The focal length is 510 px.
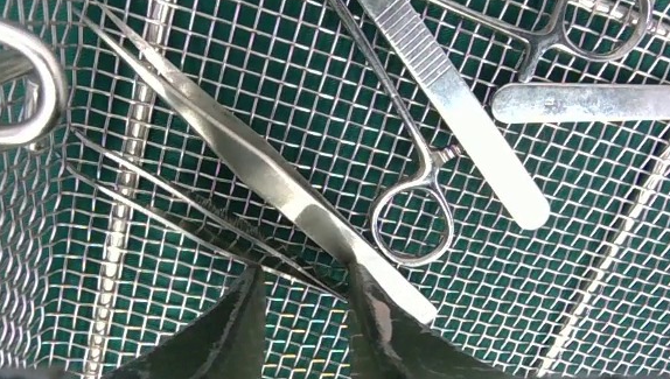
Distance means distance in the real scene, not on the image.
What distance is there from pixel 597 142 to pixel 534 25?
4.2cm

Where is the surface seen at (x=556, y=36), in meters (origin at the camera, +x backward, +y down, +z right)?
(-0.141, -0.041, 0.060)

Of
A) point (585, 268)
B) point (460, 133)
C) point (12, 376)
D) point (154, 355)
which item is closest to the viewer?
point (12, 376)

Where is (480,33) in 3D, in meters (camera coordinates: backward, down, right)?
(-0.138, -0.042, 0.039)

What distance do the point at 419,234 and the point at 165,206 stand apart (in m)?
0.077

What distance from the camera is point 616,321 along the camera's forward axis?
182mm

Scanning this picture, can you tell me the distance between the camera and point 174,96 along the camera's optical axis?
13.0cm

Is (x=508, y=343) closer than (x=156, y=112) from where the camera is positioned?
No

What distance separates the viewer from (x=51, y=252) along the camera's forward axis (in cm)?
13.7

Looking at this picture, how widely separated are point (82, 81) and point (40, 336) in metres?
0.079

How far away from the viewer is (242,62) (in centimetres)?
12.9

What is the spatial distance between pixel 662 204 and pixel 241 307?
13.9 cm

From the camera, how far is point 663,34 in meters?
0.148

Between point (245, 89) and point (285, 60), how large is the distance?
0.013m

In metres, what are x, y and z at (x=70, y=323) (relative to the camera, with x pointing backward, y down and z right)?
(-0.149, 0.041, -0.081)

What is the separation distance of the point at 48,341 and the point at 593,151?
0.177 m

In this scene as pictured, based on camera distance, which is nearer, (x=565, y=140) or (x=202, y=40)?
(x=202, y=40)

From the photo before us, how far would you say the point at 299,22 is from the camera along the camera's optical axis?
0.127 meters

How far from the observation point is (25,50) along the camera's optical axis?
0.086m

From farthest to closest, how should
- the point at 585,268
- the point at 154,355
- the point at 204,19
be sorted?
1. the point at 585,268
2. the point at 204,19
3. the point at 154,355

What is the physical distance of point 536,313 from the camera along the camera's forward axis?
0.173 metres

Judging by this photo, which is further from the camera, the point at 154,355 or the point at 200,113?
the point at 200,113

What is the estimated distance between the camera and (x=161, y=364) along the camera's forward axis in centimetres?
7.6
